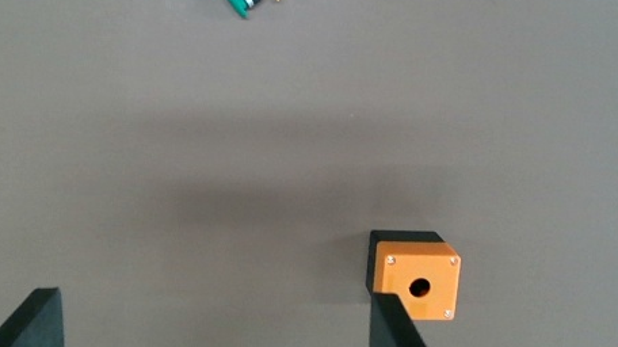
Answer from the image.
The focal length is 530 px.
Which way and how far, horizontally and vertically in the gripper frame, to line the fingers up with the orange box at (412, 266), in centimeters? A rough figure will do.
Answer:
17 cm to the right, 14 cm down
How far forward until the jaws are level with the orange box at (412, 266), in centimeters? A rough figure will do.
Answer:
35 cm
